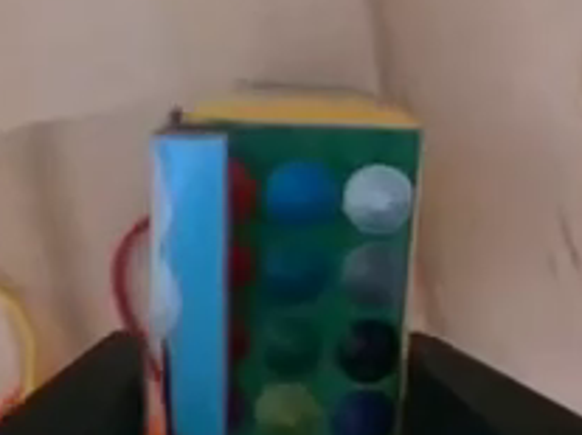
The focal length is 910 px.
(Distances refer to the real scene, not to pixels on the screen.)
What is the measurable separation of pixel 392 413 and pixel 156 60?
0.119 metres

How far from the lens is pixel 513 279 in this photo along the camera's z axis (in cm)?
19.6

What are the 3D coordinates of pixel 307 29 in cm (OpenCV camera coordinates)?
(0.3, -3.9, 19.1)

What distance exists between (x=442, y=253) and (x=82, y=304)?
8.1cm

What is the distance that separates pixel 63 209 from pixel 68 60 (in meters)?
0.033

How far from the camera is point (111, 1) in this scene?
7.64 inches

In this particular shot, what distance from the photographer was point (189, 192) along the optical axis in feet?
0.284

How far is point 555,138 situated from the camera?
0.190 metres

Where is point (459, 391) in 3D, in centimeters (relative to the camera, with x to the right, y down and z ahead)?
(1.6, 1.6, 8.8)

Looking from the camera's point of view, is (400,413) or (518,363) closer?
(400,413)

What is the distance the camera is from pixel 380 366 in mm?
96

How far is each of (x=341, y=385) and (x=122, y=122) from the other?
4.63 inches

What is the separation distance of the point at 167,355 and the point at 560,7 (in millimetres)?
129

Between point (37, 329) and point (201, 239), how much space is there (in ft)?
0.440

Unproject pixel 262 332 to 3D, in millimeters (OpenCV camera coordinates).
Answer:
(-3, 12, 94)

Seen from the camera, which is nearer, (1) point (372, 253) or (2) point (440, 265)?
(1) point (372, 253)

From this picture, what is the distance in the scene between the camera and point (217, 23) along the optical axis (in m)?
0.193

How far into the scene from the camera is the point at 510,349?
198 mm

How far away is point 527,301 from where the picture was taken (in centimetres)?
19.6

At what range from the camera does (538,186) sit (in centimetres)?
19.2
